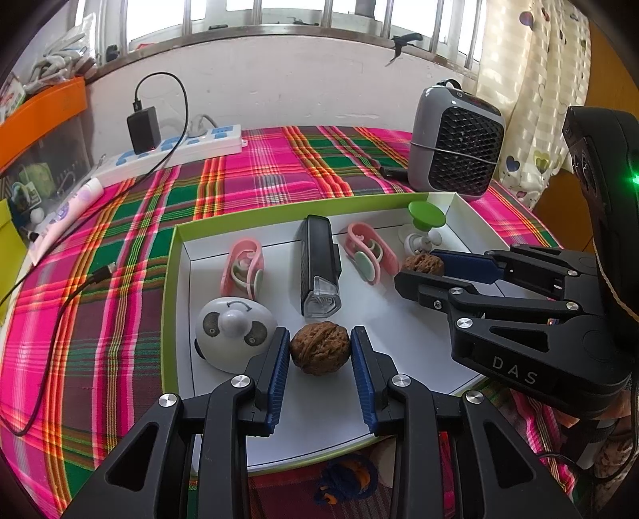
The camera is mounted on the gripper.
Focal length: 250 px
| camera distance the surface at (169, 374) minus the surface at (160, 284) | -6.5 cm. |
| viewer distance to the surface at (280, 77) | 37.0 cm. |
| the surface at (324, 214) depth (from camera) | 17.5 cm. |
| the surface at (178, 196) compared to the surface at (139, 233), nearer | The surface at (139, 233). |
